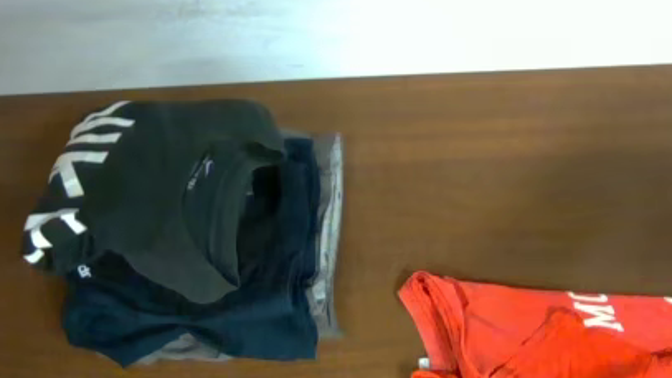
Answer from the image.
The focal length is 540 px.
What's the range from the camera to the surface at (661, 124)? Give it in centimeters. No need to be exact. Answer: 70 cm
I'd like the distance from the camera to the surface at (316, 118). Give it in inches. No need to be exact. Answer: 29 in
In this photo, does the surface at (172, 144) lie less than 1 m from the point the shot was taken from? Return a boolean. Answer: true
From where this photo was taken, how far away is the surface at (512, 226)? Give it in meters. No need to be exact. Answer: 0.63 m
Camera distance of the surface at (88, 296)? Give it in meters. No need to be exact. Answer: 0.52 m
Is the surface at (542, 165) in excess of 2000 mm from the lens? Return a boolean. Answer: false
